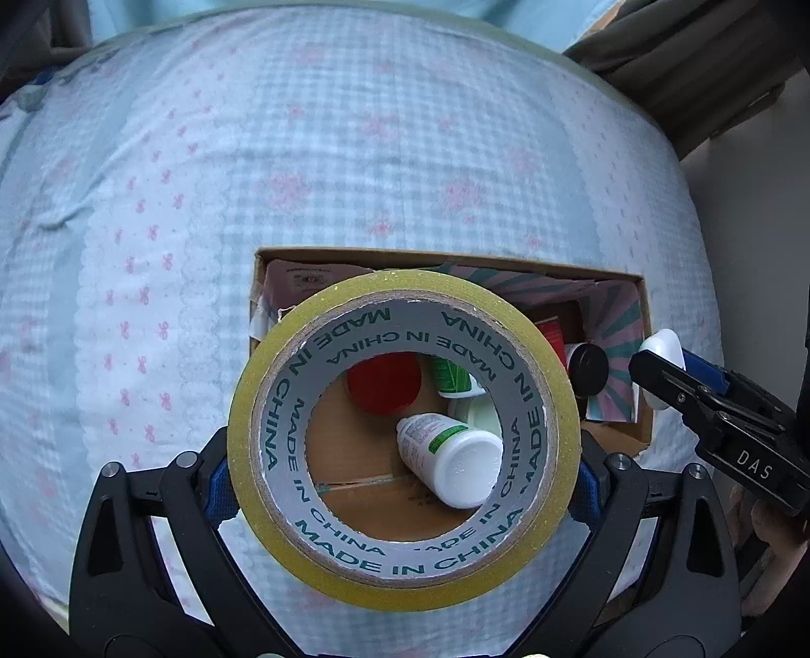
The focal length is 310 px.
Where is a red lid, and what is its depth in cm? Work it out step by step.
Location: (385, 382)
Endpoints: (349, 392), (422, 378)
Size in the image = √((422 - 349)² + (392 - 378)²) = 74 px
Actual size ≈ 5.2 cm
Distance from the camera = focal length · actual size / size in the image = 310 · 5.2 / 74 = 21.8 cm
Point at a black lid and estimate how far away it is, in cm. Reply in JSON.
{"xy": [588, 367], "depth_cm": 25.7}
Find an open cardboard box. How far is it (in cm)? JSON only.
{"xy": [446, 256], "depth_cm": 17.5}
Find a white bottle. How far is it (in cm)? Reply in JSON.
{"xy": [446, 461], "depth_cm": 15.3}
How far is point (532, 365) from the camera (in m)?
0.08
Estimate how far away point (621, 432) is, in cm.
24.2
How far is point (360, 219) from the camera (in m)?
0.27
